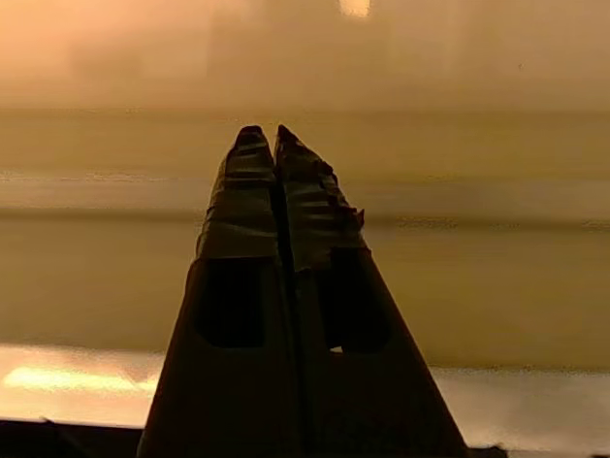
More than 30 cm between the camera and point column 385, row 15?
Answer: No
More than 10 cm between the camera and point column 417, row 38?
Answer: Yes
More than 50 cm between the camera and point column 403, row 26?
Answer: No
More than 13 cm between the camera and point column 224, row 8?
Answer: Yes
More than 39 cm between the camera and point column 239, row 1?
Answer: No
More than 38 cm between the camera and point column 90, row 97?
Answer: No
